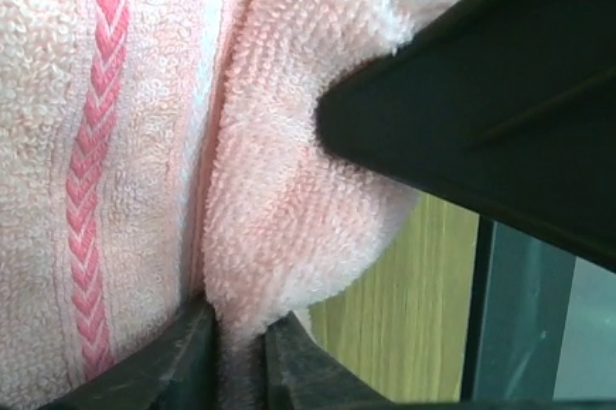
From the tips of the fingers, how far is it to the pink towel at (61,94), in cm?
Approximately 7.4 cm.
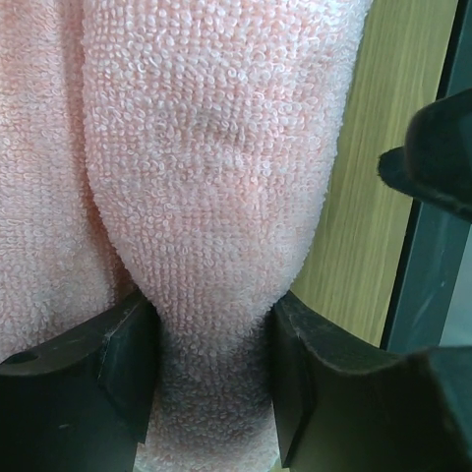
From the tips of the fingers, how far is it to the pink towel at (90,135), in cm?
Approximately 7.0 cm.
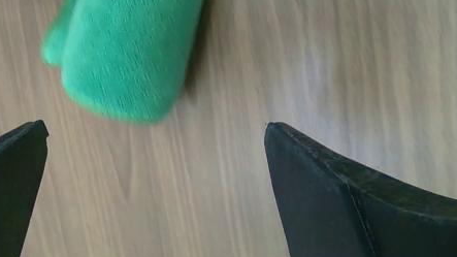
From the tips of the fingers, how far is it to the green towel at (121,35), in cm?
Approximately 7.3 cm.
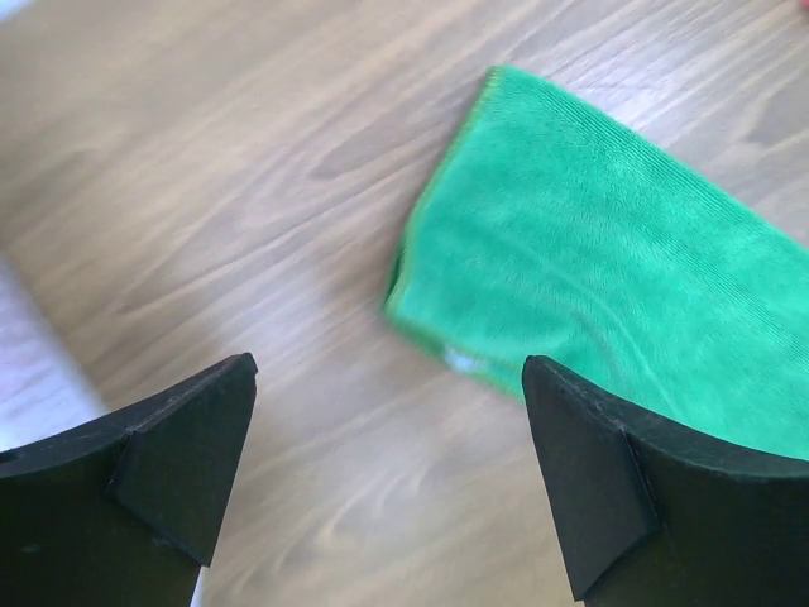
From the tips of the fingers, how far is it to the green towel at (563,240), in cm?
Approximately 14.4 cm.
